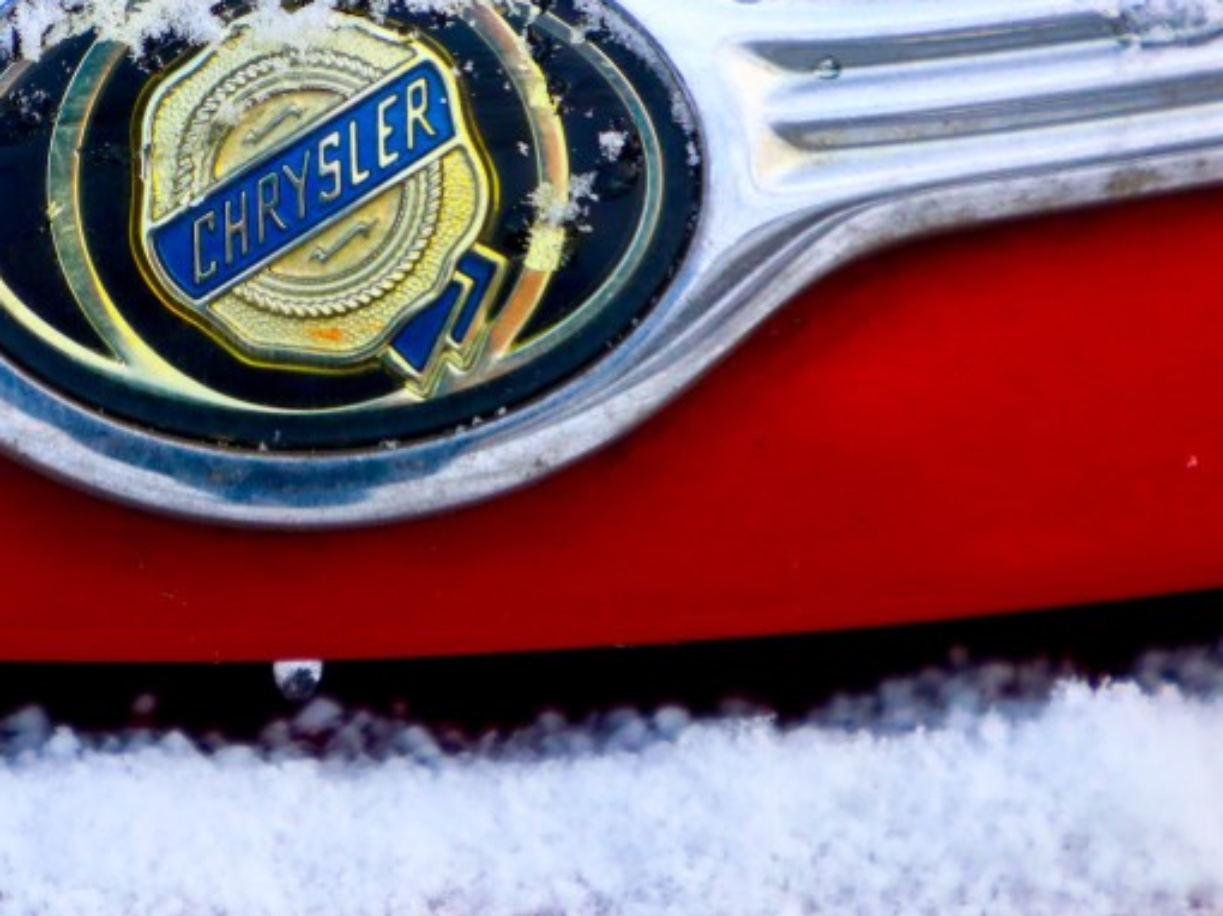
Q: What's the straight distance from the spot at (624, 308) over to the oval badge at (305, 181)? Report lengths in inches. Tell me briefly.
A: Around 1.4 inches, point to point.
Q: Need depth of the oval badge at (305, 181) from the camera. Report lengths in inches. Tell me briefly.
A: The camera is 10.8 inches from the oval badge at (305, 181).
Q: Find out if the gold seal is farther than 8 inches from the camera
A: yes
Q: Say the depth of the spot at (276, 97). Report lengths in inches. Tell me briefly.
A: Roughly 10.8 inches from the viewpoint.
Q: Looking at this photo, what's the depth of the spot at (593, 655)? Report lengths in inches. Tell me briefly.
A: About 12.0 inches.
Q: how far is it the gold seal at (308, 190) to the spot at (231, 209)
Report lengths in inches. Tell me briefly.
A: About 0.3 inches apart.
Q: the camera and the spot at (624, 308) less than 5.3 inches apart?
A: no
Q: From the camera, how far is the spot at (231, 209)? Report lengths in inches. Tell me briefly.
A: It's about 10.8 inches away.
